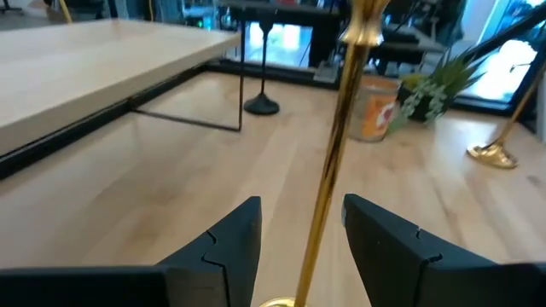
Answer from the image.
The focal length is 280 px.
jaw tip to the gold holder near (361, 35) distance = 6.4 cm
